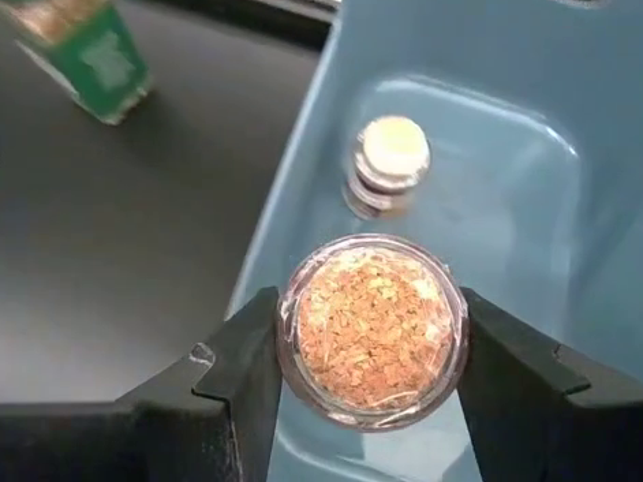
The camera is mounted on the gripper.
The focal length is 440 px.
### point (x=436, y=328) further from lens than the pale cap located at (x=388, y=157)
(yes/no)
No

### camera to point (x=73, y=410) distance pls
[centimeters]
Around 3.5 cm

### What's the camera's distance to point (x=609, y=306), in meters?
Around 0.220 m

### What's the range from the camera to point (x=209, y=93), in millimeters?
Around 296 mm

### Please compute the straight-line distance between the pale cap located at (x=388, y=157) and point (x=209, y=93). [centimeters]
Around 14.3 cm

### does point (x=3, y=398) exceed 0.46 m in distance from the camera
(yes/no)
No

